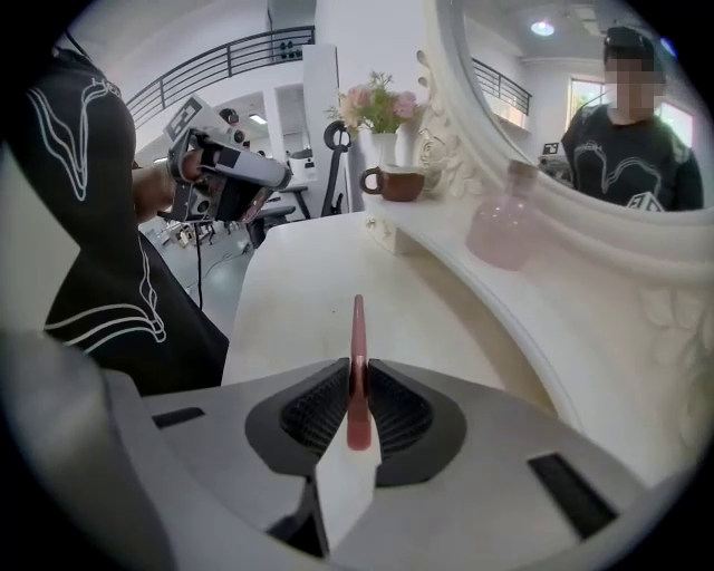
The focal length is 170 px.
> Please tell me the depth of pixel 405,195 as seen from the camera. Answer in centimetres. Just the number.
30.6
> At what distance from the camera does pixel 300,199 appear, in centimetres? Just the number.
130.7
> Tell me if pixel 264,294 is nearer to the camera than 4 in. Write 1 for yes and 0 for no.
0
